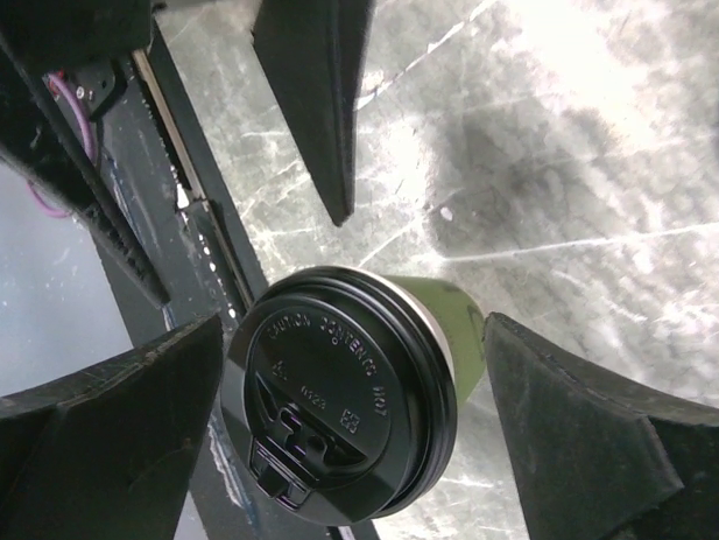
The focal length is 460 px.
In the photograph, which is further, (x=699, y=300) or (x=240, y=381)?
(x=699, y=300)

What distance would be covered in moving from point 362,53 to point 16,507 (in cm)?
12.8

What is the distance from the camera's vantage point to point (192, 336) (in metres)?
0.125

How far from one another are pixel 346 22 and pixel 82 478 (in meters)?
0.121

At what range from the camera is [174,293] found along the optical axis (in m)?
0.364

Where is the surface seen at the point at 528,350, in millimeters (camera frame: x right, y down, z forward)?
(40, 19, 109)

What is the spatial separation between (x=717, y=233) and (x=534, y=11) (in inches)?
5.36

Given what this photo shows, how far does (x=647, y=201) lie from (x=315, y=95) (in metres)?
0.161

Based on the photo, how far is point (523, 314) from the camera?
23.6cm

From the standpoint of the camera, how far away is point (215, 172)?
1.120 ft

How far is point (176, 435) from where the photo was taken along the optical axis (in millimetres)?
115

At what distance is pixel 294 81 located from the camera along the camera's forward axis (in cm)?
14.8

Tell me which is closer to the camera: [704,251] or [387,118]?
[704,251]

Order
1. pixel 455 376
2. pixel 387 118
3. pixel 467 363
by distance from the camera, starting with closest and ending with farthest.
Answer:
pixel 455 376 < pixel 467 363 < pixel 387 118

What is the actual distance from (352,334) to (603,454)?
0.265ft

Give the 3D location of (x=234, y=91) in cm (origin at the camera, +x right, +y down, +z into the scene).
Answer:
(-8.9, -12.7, 32.5)

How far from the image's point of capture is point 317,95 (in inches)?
5.52

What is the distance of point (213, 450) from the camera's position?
34.8 centimetres

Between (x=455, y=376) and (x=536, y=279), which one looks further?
(x=536, y=279)

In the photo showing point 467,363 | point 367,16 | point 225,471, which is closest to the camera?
point 367,16

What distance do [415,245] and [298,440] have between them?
138 mm

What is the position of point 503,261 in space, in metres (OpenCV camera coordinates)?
(0.076, -0.004, 0.239)

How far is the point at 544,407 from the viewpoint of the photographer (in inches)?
3.88
